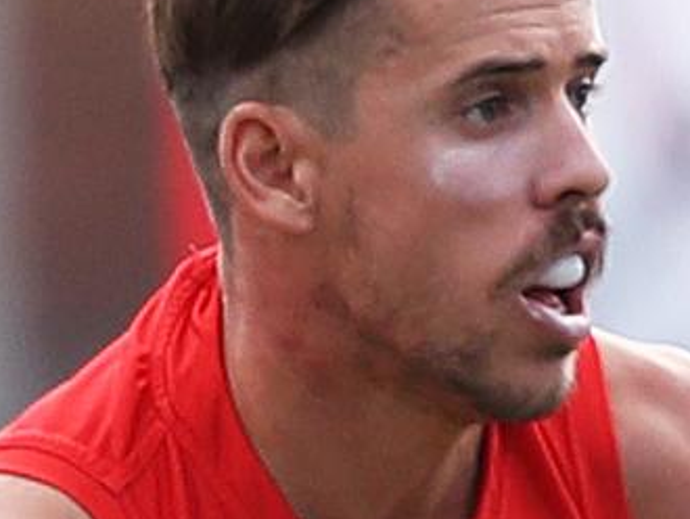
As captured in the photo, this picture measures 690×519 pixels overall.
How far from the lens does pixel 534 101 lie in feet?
28.0

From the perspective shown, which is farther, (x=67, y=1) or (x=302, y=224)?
(x=67, y=1)

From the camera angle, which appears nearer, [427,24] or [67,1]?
[427,24]

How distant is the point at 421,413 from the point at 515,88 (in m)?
0.48

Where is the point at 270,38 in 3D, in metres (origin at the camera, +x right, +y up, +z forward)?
(-0.07, 0.21, 8.59)

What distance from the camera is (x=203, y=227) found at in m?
12.4

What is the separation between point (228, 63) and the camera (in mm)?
8680

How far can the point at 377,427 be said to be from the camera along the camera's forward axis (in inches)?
351

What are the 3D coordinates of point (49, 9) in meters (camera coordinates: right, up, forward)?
(-0.70, 0.59, 21.24)

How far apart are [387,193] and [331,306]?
0.22m

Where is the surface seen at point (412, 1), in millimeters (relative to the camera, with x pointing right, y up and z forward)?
(64, 243, 8492)

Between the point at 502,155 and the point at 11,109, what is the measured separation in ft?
41.8

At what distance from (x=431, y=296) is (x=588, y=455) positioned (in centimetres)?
45

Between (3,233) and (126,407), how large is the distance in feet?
40.2

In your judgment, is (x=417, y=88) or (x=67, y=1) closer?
(x=417, y=88)

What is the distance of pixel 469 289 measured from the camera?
8.55 metres

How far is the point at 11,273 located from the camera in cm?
2094

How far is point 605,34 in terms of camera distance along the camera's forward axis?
12.9m

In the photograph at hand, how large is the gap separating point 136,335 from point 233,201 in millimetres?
238

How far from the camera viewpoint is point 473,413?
870cm

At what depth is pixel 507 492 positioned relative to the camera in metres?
8.97
